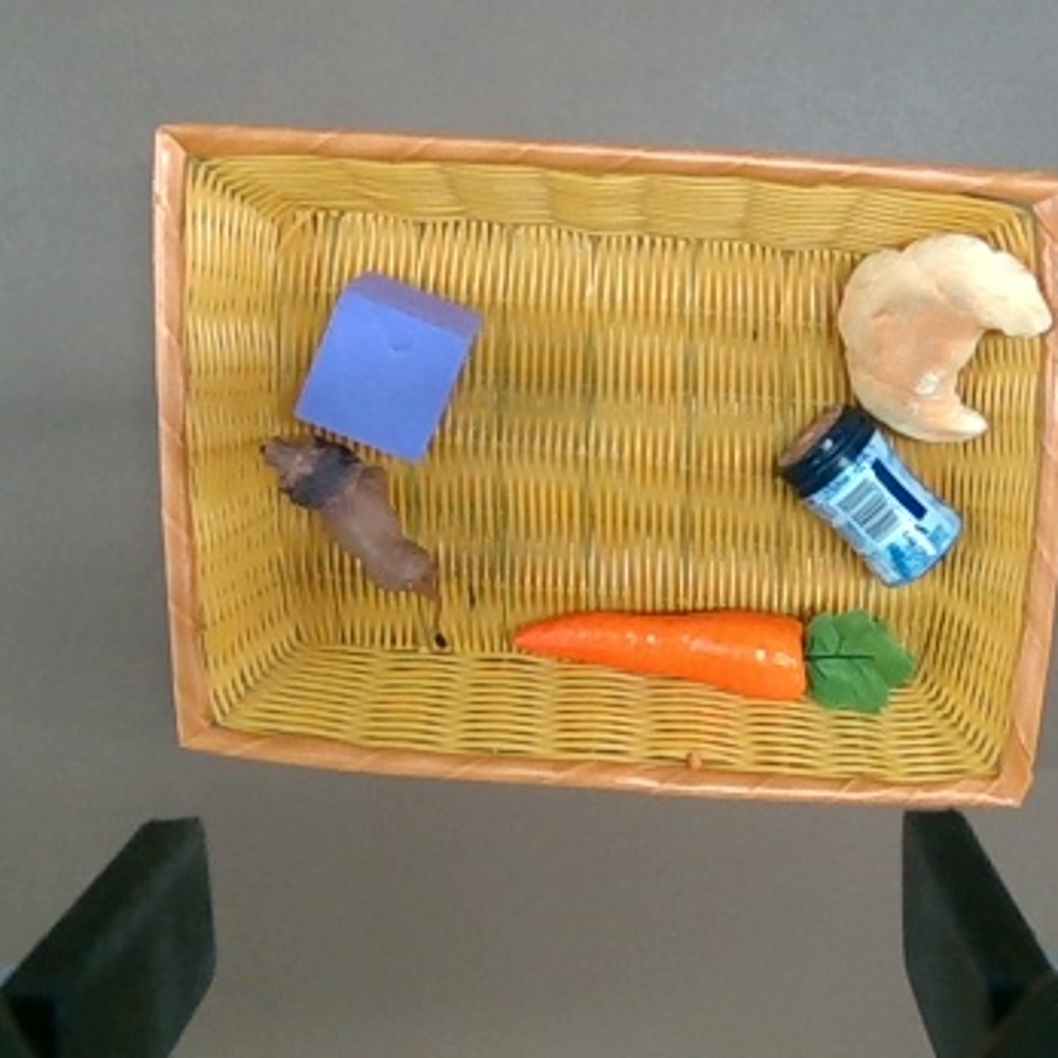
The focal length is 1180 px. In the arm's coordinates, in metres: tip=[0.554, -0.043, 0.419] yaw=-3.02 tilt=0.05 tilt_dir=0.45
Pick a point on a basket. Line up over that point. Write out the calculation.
Basket: at (654, 291)
Where the gripper would land: (649, 411)
Offset right in the picture ≈ 0.002 m
Offset up in the picture ≈ 0.058 m
Picture right, in the arm's axes = (cos(yaw), sin(yaw)) = (cos(-3.02), sin(-3.02)) = (-0.993, -0.121)
Picture up, in the arm's axes = (-sin(yaw), cos(yaw)) = (0.121, -0.993)
Move = offset right × picture right + offset up × picture up = 0.002 × (-0.993, -0.121) + 0.058 × (0.121, -0.993) = (0.005, -0.058) m
Goal = tip + move = (0.554, -0.043) + (0.005, -0.058) = (0.559, -0.101) m
Distance to move = √(0.005² + (-0.058)²) = 0.058 m
Lined up before moving (within 0.02 m)? 0.058 ≥ 0.02, so no
